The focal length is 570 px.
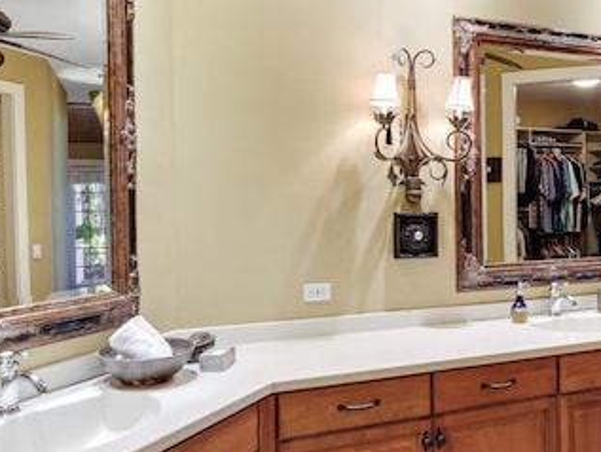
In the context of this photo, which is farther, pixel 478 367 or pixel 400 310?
pixel 400 310

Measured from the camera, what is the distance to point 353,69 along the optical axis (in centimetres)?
250

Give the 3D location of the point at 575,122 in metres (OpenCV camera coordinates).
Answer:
(1.43, -0.54, 2.75)

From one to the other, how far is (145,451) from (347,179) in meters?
1.45

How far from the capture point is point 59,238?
1936 mm

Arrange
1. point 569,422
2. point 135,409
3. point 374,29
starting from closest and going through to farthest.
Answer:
1. point 135,409
2. point 569,422
3. point 374,29

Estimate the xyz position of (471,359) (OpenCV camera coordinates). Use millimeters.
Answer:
(621, 484, 1978)

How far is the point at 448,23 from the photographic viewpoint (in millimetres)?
2594

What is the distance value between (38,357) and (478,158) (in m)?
1.92

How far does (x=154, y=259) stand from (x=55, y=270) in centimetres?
39

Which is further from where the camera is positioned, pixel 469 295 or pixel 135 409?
pixel 469 295

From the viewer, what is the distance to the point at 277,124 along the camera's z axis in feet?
7.93

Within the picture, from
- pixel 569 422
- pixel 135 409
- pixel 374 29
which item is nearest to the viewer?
pixel 135 409

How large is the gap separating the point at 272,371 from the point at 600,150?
2.06m

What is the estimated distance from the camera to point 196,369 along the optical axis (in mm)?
2014

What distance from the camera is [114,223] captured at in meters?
2.09

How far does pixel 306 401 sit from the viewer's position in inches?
73.0

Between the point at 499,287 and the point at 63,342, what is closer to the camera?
the point at 63,342

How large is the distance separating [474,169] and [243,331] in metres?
1.28

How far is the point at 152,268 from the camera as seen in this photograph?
223 centimetres

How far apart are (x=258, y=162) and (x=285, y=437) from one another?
3.61ft

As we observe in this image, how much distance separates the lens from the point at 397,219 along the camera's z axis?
2520mm

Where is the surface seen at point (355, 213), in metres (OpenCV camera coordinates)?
(0.25, -0.05, 2.50)
